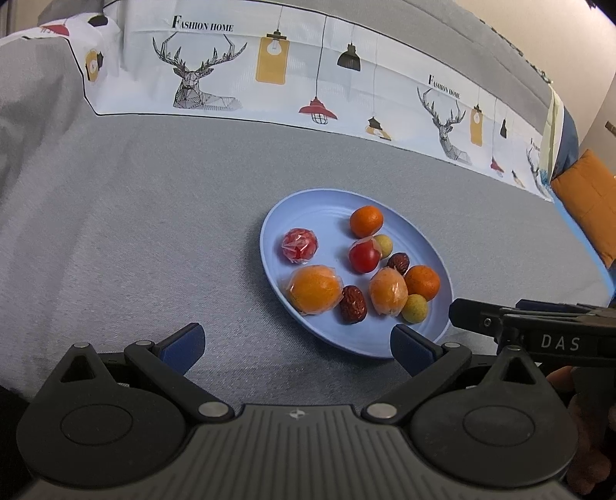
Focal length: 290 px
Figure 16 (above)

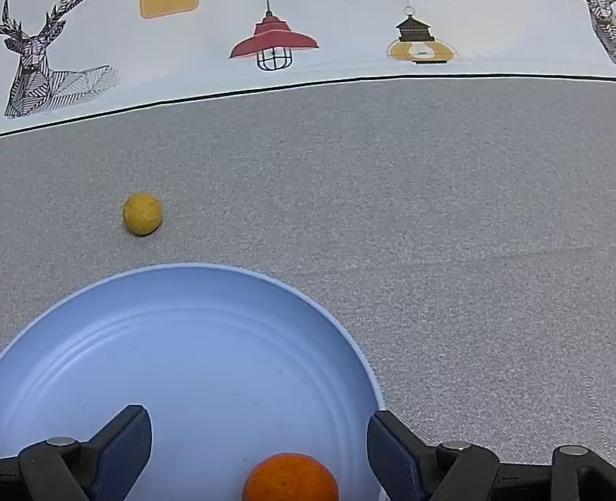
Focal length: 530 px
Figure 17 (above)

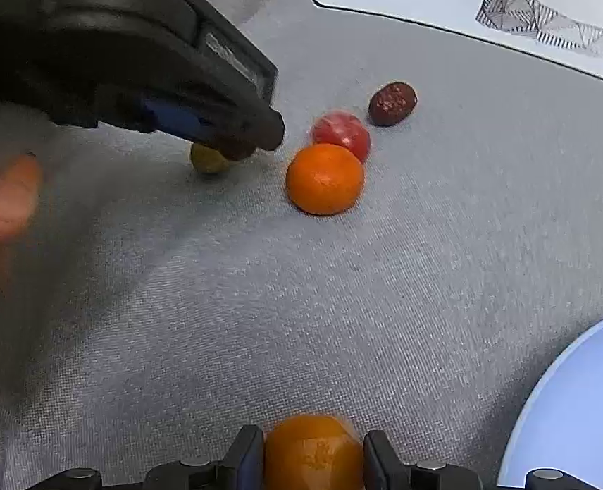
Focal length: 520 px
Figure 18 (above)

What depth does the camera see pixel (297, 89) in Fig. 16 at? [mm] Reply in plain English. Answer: Pixel (297, 89) in Fig. 16 sits 513 millimeters from the camera.
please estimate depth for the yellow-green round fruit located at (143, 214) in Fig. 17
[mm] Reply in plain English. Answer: The depth at the yellow-green round fruit located at (143, 214) in Fig. 17 is 329 millimeters.
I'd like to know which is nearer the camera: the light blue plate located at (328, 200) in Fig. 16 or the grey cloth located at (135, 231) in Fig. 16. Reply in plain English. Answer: Looking at the light blue plate located at (328, 200) in Fig. 16 and the grey cloth located at (135, 231) in Fig. 16, the camera sits closer to the grey cloth.
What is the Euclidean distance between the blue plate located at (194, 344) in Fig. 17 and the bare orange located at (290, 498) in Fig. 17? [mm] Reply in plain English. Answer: The 3D distance between the blue plate located at (194, 344) in Fig. 17 and the bare orange located at (290, 498) in Fig. 17 comes to 105 millimeters.
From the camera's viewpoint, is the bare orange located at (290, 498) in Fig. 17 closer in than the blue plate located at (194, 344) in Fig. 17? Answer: Yep.
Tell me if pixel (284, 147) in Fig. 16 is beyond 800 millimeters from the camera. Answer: Nope.
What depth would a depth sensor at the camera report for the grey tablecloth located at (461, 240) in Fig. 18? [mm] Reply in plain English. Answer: The grey tablecloth located at (461, 240) in Fig. 18 appears at a camera distance of 249 millimeters.
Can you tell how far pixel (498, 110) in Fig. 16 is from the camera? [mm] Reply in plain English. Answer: Pixel (498, 110) in Fig. 16 lies at roughly 692 millimeters from the camera.
